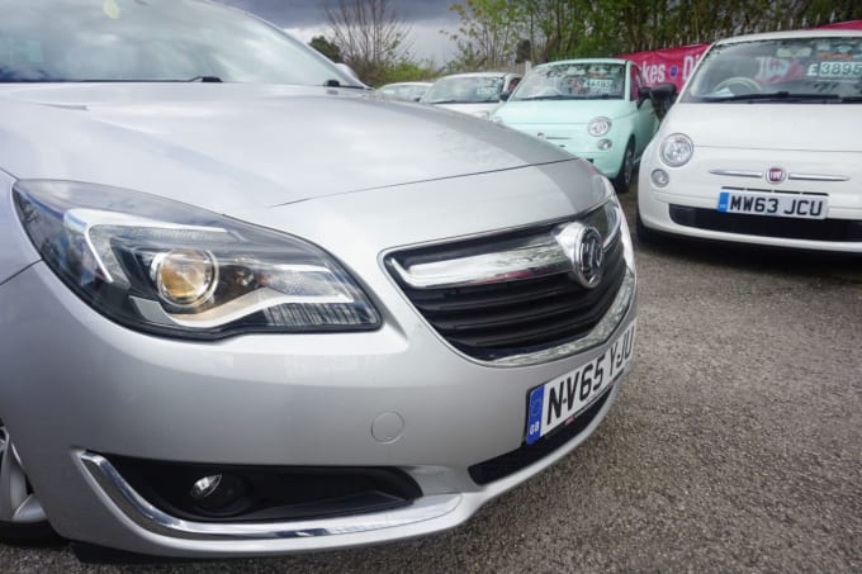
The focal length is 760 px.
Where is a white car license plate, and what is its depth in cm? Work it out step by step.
Pixel: (577, 388)
Edge pixels: (527, 430), (635, 330)
Apparent span = √((635 - 527)² + (430 - 330)²) = 147 px
True span ≈ 33.8 cm
Depth = focal length × true span / apparent span = 760 × 33.8 / 147 = 174.7 cm
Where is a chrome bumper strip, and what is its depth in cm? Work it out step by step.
Pixel: (255, 529)
Edge pixels: (103, 491), (453, 510)
Apparent span = √((453 - 103)² + (510 - 491)²) = 351 px
True span ≈ 68.0 cm
Depth = focal length × true span / apparent span = 760 × 68.0 / 351 = 147.2 cm
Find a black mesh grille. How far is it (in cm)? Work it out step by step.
Pixel: (517, 309)
Edge pixels: (426, 317), (614, 297)
Apparent span = √((614 - 426)² + (317 - 297)²) = 189 px
True span ≈ 40.6 cm
Depth = focal length × true span / apparent span = 760 × 40.6 / 189 = 163.3 cm
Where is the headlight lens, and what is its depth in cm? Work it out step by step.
Pixel: (186, 266)
Edge pixels: (22, 221), (379, 319)
Apparent span = √((379 - 22)² + (319 - 221)²) = 370 px
True span ≈ 70.7 cm
Depth = focal length × true span / apparent span = 760 × 70.7 / 370 = 145.2 cm
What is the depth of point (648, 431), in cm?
238.1
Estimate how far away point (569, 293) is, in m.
1.742
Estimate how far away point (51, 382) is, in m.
1.419
